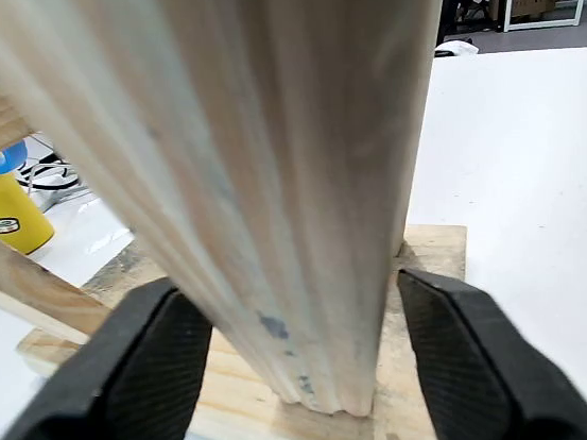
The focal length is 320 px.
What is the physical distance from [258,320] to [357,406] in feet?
0.198

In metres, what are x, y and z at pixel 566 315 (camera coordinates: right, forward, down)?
(0.132, 0.147, 0.046)

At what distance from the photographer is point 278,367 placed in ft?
0.298

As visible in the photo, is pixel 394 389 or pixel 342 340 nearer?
pixel 342 340

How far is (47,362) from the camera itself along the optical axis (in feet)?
0.587

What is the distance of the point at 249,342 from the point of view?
8.2 cm

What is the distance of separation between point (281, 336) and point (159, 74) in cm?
5.8

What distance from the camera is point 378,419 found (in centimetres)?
10.8

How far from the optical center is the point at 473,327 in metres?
0.057

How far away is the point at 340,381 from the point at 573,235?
0.620 feet

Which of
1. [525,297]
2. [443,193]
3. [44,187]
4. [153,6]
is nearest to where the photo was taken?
[153,6]

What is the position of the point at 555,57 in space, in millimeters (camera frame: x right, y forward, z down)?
(357, 447, -220)

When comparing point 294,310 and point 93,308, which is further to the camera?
point 93,308

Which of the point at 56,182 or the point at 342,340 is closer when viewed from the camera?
the point at 342,340

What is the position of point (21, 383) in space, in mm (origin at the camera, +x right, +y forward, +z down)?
(-179, 207, 107)

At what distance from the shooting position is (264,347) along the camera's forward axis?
0.270 feet

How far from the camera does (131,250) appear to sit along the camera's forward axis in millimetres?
253

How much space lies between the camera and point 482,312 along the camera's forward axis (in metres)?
0.061

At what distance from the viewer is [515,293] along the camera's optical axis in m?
0.164

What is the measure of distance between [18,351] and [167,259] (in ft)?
0.674

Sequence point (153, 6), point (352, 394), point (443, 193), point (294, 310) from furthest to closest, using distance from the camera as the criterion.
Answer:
point (443, 193) > point (352, 394) > point (294, 310) > point (153, 6)

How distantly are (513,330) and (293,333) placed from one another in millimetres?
44
